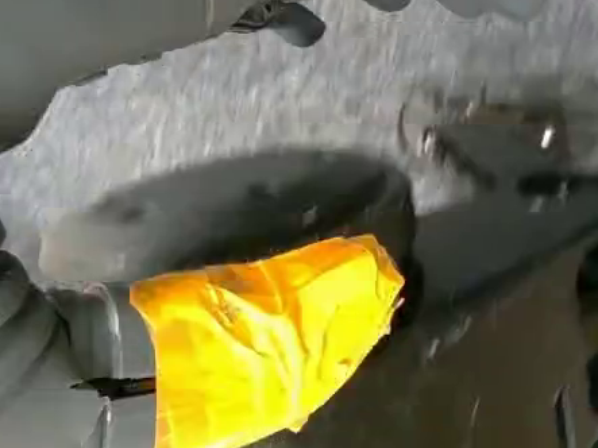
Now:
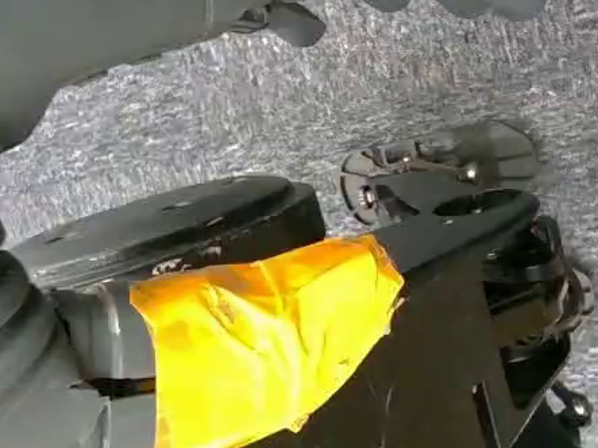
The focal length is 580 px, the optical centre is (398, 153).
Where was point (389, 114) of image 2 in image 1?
[454, 56]
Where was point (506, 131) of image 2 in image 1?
[581, 86]
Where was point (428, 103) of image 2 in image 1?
[498, 49]
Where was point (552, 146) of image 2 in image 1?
out of view
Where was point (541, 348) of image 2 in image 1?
out of view
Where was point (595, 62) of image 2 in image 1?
out of view
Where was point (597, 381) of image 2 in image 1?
out of view
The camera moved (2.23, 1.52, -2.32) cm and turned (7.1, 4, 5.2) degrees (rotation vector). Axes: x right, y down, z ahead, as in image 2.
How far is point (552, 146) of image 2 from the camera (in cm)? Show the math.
Same point in image 1: out of view, so can't triangulate
Estimated depth ≈ 60.6 cm
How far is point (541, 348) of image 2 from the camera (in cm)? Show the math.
Same point in image 1: out of view, so can't triangulate
Estimated depth ≈ 26.0 cm
